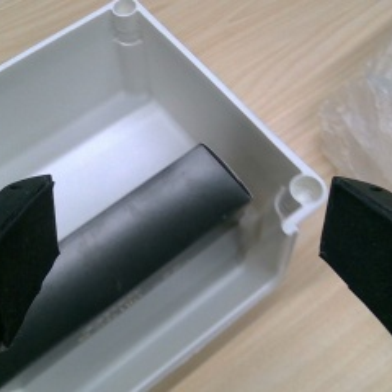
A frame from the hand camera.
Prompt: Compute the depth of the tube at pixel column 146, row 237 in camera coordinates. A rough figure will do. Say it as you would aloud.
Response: twenty-one centimetres

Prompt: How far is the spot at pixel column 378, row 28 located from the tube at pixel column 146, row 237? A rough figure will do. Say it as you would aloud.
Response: twenty-nine centimetres

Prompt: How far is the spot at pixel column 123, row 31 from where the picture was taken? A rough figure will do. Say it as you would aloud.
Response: twenty-five centimetres

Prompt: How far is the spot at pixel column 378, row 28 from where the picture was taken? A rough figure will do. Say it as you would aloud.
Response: thirty-four centimetres

